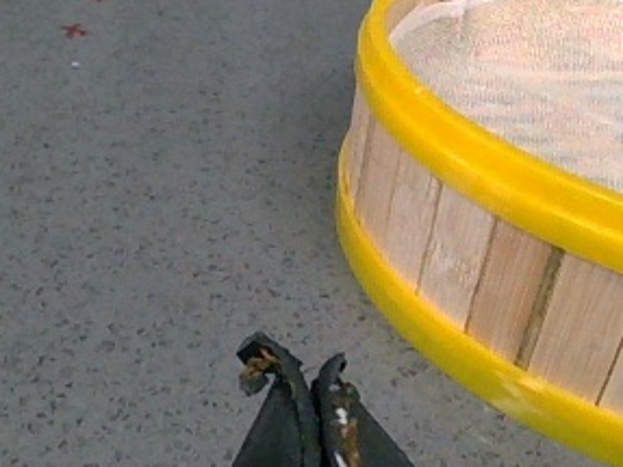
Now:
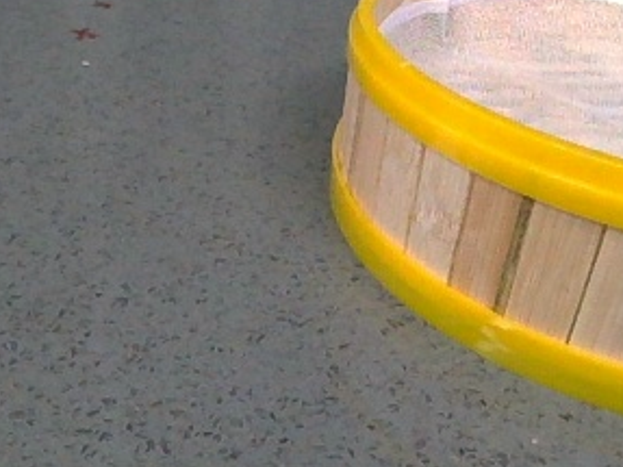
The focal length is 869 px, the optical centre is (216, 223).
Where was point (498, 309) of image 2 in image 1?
[520, 363]
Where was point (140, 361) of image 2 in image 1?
[125, 418]
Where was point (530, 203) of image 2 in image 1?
[560, 253]
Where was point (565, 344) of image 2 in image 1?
[595, 406]
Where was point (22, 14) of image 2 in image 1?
[10, 7]
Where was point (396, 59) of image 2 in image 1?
[410, 82]
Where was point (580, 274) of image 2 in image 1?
[615, 333]
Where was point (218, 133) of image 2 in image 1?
[215, 145]
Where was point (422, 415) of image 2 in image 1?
out of view
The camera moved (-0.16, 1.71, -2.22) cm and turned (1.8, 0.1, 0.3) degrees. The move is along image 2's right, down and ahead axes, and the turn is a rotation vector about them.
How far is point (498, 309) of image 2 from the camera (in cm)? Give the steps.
Same point in image 1: (520, 363)
Lens distortion: small
With the camera's turn undone = (520, 363) rotated by (-1.8, -0.1, -0.3) degrees = (521, 389)
Parallax in y = 389 - 309 = 80 px
Pixels from centre = 389 - 223 = 166 px
Depth = (focal length · move down - pixels from centre · move ahead) / parallax = (869 · 1.71 - 166 · (-2.22)) / 80 = (1485.99 - (-368.52)) / 80 = 1854.51 / 80 = 23.2 cm
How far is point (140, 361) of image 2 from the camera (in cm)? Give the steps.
Same point in image 1: (125, 418)
Lens distortion: small
With the camera's turn undone = (125, 418) rotated by (-1.8, -0.1, -0.3) degrees = (124, 447)
Parallax in y = 447 - 361 = 86 px
Pixels from centre = 447 - 223 = 224 px
Depth = (focal length · move down - pixels from centre · move ahead) / parallax = (869 · 1.71 - 224 · (-2.22)) / 86 = (1485.99 - (-497.28)) / 86 = 1983.27 / 86 = 23.1 cm
